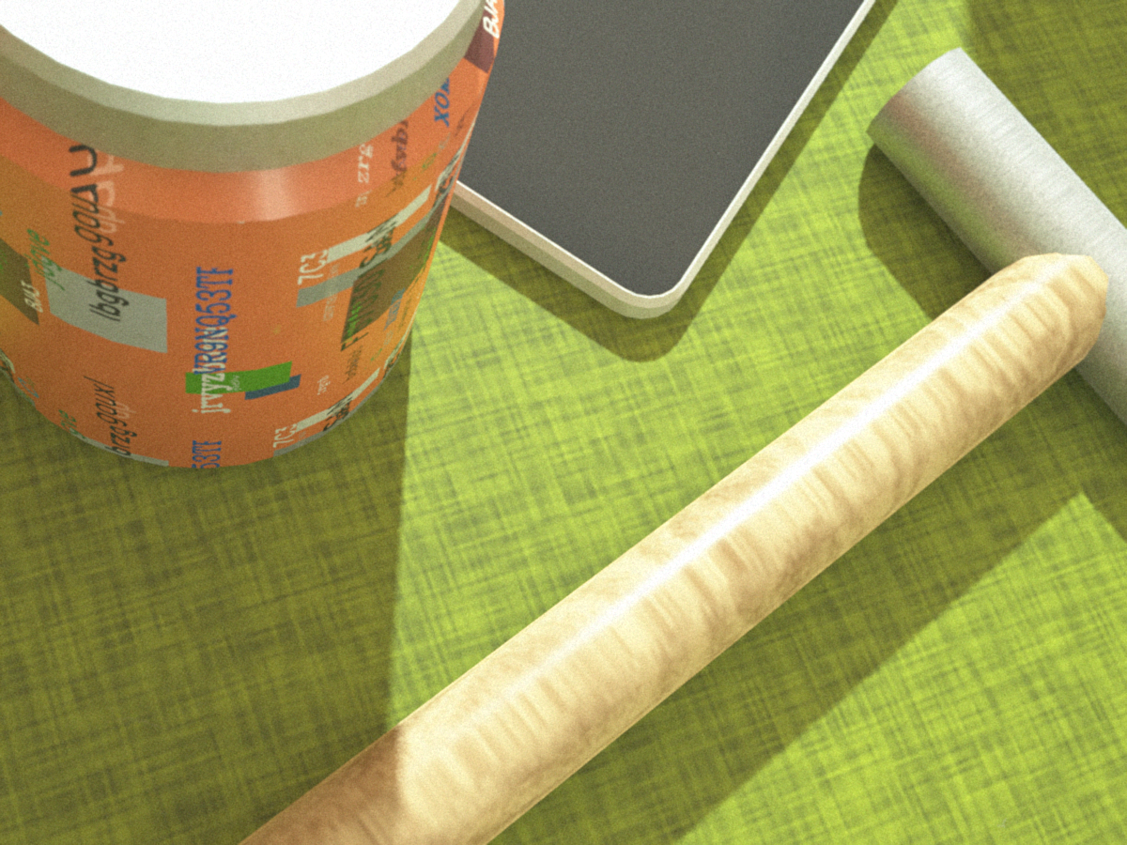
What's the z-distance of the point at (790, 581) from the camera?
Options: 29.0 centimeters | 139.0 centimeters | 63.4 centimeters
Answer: 29.0 centimeters
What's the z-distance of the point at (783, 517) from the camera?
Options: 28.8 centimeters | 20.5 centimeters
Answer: 28.8 centimeters
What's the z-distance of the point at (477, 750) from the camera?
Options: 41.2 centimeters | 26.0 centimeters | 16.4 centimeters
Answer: 26.0 centimeters
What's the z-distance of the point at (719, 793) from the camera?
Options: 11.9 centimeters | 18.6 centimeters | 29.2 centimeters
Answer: 29.2 centimeters
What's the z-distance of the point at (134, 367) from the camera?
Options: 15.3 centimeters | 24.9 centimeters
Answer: 24.9 centimeters
